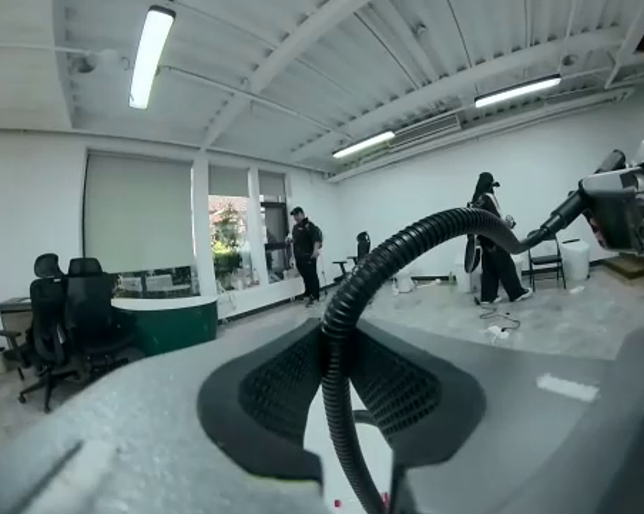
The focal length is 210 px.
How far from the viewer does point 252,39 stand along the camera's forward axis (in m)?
1.19

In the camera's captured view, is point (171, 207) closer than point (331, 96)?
No

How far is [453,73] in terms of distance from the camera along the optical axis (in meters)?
1.70

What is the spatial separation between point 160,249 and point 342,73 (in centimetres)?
326.9

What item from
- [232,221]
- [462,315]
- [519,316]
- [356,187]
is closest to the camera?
[519,316]

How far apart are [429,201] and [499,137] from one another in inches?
67.04

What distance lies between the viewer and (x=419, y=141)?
3125 millimetres

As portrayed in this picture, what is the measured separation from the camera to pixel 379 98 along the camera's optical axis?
2294mm

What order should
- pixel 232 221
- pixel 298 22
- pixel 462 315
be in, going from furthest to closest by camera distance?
pixel 232 221 > pixel 462 315 > pixel 298 22

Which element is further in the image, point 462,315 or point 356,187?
point 356,187

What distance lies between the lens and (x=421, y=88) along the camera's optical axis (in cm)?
201.0

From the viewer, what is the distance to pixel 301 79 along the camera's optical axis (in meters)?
1.82

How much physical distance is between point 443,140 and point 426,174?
2.466ft

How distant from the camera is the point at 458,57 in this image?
1441 millimetres

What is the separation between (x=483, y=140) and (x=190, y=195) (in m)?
4.93

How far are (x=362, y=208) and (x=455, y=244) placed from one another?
205.1cm

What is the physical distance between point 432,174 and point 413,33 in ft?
8.70

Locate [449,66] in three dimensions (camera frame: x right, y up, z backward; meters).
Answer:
(1.462, 2.093, -1.593)

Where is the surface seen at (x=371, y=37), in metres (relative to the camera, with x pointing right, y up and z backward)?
(0.439, 1.933, -1.276)

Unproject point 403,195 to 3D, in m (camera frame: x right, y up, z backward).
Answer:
(1.622, 1.175, -3.928)

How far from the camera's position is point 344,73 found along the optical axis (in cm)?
177.1

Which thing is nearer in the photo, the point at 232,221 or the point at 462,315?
the point at 462,315

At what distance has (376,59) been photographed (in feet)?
5.11
